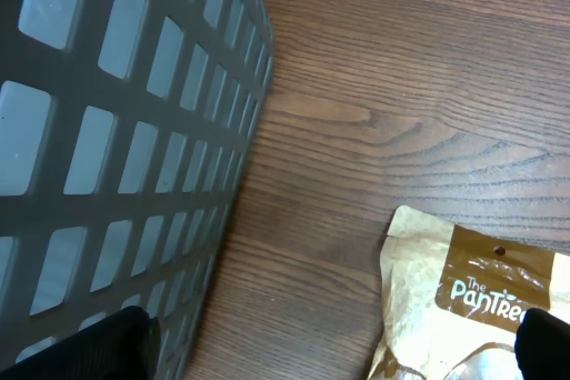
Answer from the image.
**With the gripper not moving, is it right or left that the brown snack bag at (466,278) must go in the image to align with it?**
left

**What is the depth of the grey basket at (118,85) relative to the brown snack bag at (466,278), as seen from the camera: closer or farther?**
closer

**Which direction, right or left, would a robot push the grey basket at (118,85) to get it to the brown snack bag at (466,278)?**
right

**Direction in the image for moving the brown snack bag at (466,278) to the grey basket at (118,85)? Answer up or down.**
up

